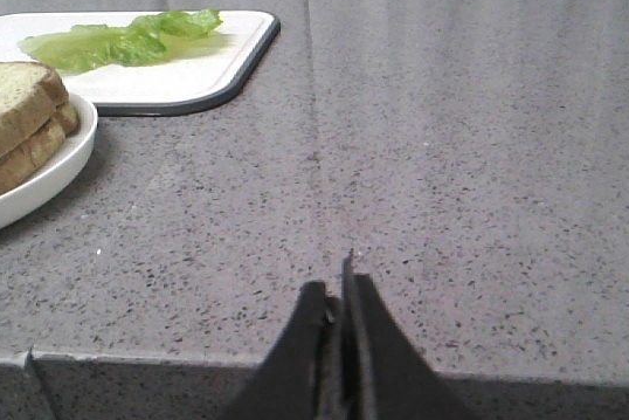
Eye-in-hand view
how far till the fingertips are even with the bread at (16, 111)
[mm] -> 192
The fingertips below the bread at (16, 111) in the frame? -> yes
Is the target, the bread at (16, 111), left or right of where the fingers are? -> left
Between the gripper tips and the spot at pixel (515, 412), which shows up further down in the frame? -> the spot at pixel (515, 412)
